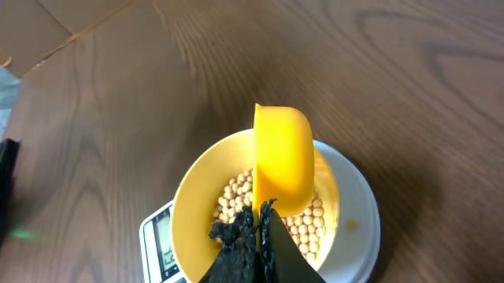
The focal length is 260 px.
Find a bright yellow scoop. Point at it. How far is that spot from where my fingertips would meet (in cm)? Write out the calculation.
Where the fingertips would meet: pixel (248, 233), depth ≈ 9.5 cm
Bright yellow scoop: pixel (281, 157), depth ≈ 12.8 cm
Ahead = object depth - fingertip depth = 12.8 - 9.5 = 3.3 cm
Right of the fingertips ≈ 1.6 cm
Down from the fingertips ≈ -2.6 cm
Total distance = sqrt(ahead^2 + right^2 + down^2) = sqrt(3.3^2 + 1.6^2 + (-2.6)^2) = 4.5 cm
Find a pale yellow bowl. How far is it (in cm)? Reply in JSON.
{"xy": [193, 196], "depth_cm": 20.3}
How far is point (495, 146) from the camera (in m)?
0.209
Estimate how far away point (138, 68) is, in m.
0.508
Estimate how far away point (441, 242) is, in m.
0.188
